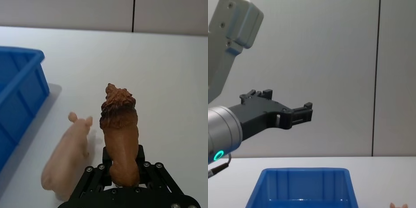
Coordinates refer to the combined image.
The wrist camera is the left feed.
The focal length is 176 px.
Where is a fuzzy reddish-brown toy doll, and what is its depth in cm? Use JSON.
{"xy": [119, 129], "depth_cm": 14.5}
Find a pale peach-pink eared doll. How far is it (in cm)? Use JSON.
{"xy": [67, 162], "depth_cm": 16.4}
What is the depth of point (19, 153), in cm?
22.6
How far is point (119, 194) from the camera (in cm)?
10.7
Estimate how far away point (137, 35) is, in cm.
43.2
